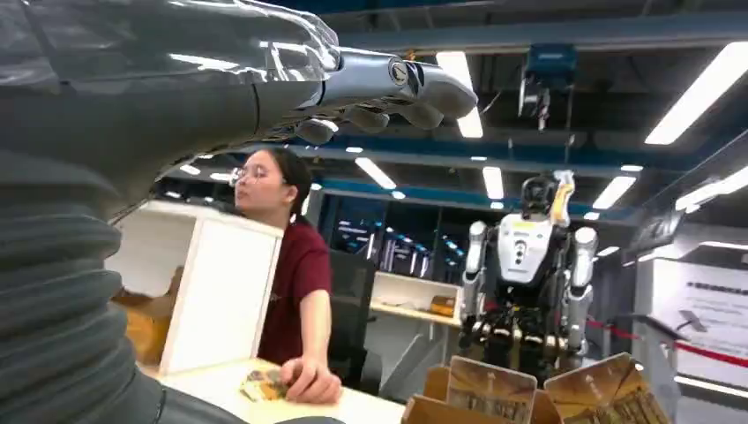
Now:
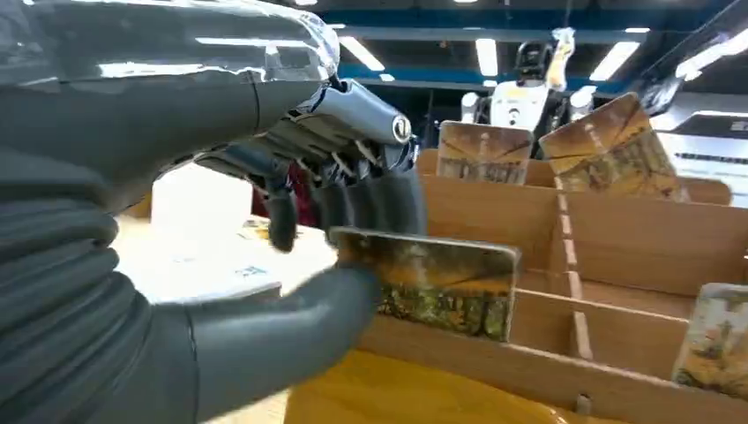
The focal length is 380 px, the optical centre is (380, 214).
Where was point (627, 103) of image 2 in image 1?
[622, 364]
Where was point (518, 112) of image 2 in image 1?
[524, 244]
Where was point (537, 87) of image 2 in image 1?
[542, 222]
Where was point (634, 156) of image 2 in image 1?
[634, 413]
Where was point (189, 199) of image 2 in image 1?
[199, 348]
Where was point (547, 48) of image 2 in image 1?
[549, 186]
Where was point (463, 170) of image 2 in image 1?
[471, 401]
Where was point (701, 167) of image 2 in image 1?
[720, 298]
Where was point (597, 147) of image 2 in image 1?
[599, 399]
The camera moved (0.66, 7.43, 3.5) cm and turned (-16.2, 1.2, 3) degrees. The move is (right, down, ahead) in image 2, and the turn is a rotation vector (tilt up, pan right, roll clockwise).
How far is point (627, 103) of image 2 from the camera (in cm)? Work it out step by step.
Match in image 1: (622, 364)
Lens distortion: small
Corrected for the turn = (622, 364) rotated by (16.2, -1.2, -3) degrees = (601, 237)
Disparity in y = 237 - 103 = 134 px
Pixels from centre = 237 - 214 = 23 px
Depth = (focal length · move down - pixels from centre · move ahead) / disparity = (380 · 7.43 - 23 · 3.5) / 134 = (2823.4 - 80.5) / 134 = 2742.9 / 134 = 20.5 cm
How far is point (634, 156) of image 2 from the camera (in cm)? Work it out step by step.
Match in image 1: (634, 413)
Lens distortion: small
Corrected for the turn = (634, 413) rotated by (16.2, -1.2, -3) degrees = (607, 278)
Disparity in y = 278 - 156 = 122 px
Pixels from centre = 278 - 214 = 64 px
Depth = (focal length · move down - pixels from centre · move ahead) / disparity = (380 · 7.43 - 64 · 3.5) / 122 = (2823.4 - 224) / 122 = 2599.4 / 122 = 21.3 cm
